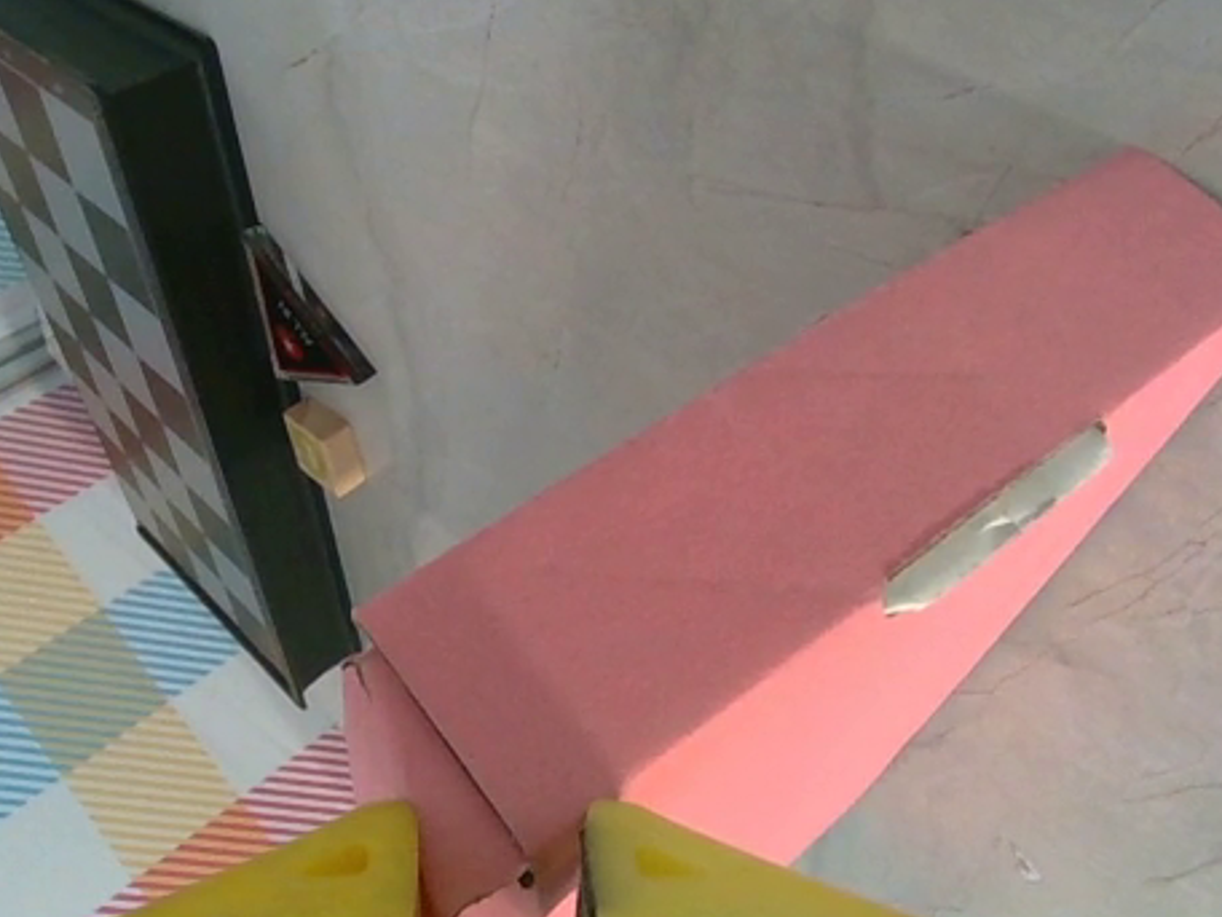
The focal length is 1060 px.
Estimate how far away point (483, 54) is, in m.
0.239
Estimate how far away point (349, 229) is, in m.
0.332
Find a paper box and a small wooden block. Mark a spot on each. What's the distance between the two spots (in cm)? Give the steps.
Paper box: at (706, 634), depth: about 10.5 cm
Small wooden block: at (325, 443), depth: about 41.4 cm
Gap in the image plane: about 8.9 cm
Depth gap = 41.4 - 10.5 = 30.9 cm
Distance = sqrt(gap in the image plane^2 + depth gap^2) = sqrt(8.9^2 + 30.9^2) = 32.2 cm
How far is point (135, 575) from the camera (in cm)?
80.1
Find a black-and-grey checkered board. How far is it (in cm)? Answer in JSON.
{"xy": [38, 151], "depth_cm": 39.8}
